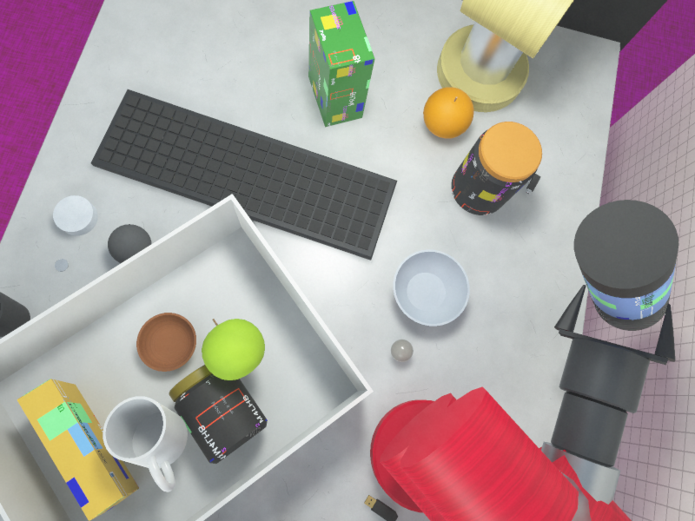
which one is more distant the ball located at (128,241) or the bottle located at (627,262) the ball
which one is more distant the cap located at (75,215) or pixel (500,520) the cap located at (75,215)
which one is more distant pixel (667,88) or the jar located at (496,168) pixel (667,88)
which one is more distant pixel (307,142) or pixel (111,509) pixel (307,142)
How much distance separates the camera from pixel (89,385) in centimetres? 72.4 cm
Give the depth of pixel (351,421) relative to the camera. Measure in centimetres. 74.2 cm
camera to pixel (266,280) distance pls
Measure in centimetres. 77.7 cm
